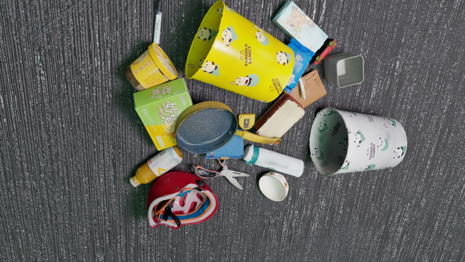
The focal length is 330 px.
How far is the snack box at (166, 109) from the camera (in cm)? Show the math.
Edge pixels: (156, 86), (176, 145)
True size ≈ 19.2 cm
Apparent size = √((176 - 156)² + (145 - 86)²) = 62 px
Depth = focal length · true size / apparent size = 330 · 19.2 / 62 = 102.2 cm
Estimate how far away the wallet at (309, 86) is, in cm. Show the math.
Edge pixels: (285, 93), (317, 73)
True size ≈ 13.3 cm
Apparent size = √((317 - 285)² + (93 - 73)²) = 38 px
Depth = focal length · true size / apparent size = 330 · 13.3 / 38 = 115.5 cm
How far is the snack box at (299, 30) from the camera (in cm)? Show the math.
Edge pixels: (280, 9), (321, 46)
True size ≈ 17.6 cm
Apparent size = √((321 - 280)² + (46 - 9)²) = 55 px
Depth = focal length · true size / apparent size = 330 · 17.6 / 55 = 105.6 cm
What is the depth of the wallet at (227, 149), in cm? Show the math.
Edge pixels: (205, 154), (243, 153)
True size ≈ 13.0 cm
Apparent size = √((243 - 205)² + (154 - 153)²) = 38 px
Depth = focal length · true size / apparent size = 330 · 13.0 / 38 = 112.9 cm
